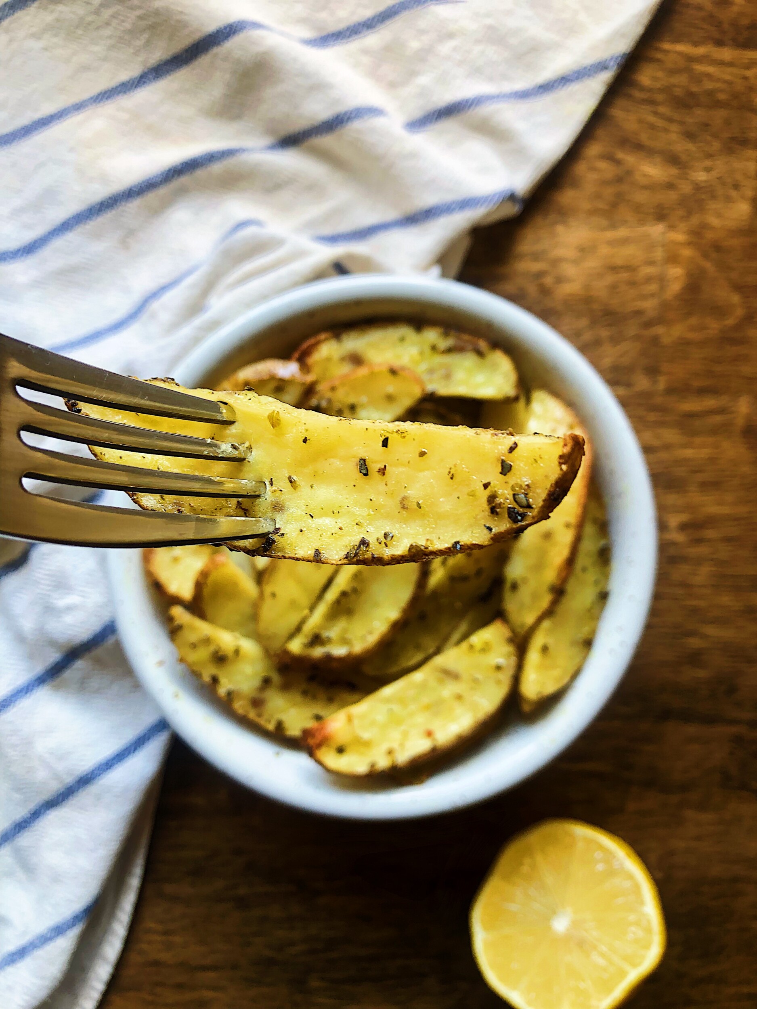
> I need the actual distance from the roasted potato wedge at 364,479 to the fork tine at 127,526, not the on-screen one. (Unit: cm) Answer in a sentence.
The fork tine at 127,526 lies at a distance from the roasted potato wedge at 364,479 of about 3.9 centimetres.
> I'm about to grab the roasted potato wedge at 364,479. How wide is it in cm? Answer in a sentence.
From the image, the width of the roasted potato wedge at 364,479 is estimated at 2.3 centimetres.
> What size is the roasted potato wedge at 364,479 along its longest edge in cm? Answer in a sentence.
The true length of the roasted potato wedge at 364,479, not its pixel size, is 7.8 centimetres.
